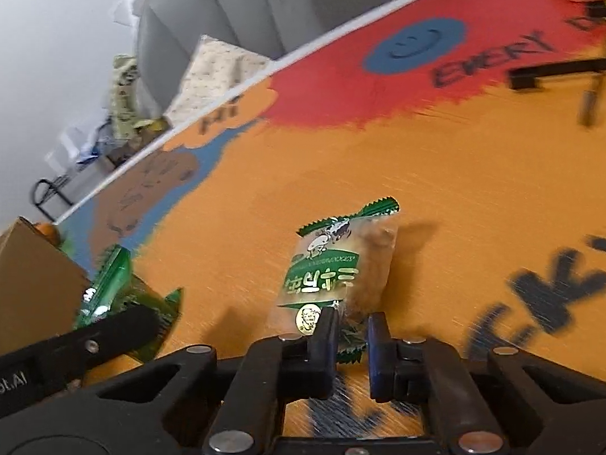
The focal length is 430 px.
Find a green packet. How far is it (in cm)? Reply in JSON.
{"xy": [343, 257], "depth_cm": 15.6}
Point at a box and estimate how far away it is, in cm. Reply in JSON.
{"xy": [14, 295], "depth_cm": 21.5}
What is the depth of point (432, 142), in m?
0.251
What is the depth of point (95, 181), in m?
2.039
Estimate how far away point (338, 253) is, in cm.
15.8
